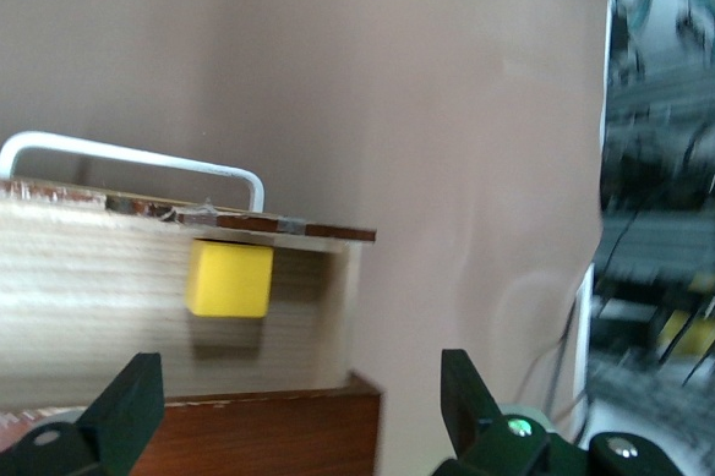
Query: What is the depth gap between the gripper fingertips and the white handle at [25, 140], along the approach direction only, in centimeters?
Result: About 25.5 cm.
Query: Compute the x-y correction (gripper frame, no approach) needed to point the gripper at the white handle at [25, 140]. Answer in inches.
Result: The in-plane displacement from the gripper axis to the white handle at [25, 140] amounts to 10.3 in to the left and 3.2 in up.
